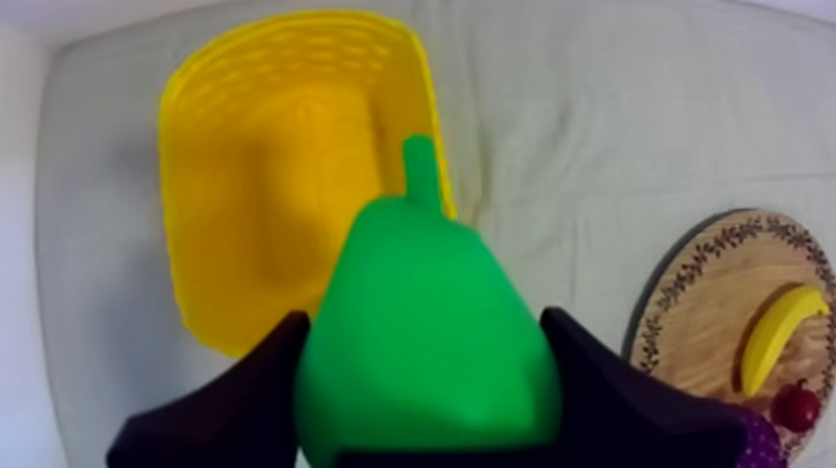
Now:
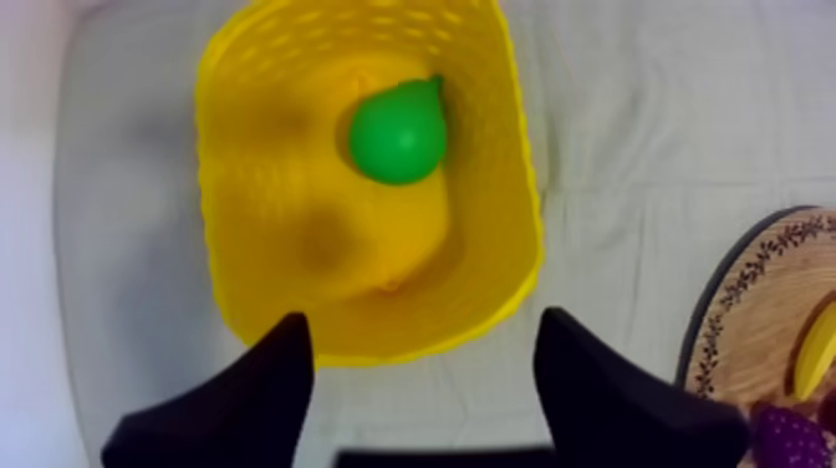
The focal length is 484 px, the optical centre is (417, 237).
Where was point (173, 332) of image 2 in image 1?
[144, 342]
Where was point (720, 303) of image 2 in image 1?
[657, 304]
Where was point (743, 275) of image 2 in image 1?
[679, 277]
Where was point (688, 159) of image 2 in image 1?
[619, 169]
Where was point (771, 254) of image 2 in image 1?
[708, 256]
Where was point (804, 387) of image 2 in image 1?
[751, 383]
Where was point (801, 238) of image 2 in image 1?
[740, 239]
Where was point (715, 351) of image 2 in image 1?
[656, 351]
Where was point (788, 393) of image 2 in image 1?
[736, 390]
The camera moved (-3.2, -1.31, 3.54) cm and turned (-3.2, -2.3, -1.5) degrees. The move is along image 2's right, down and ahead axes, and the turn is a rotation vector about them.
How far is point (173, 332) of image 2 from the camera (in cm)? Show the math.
Match in image 1: (144, 342)
Lens distortion: too large to triangulate
Depth by eye ≈ 37.6 cm
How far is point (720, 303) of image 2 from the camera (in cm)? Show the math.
Match in image 1: (657, 304)
Lens distortion: too large to triangulate
Depth by eye ≈ 36.3 cm
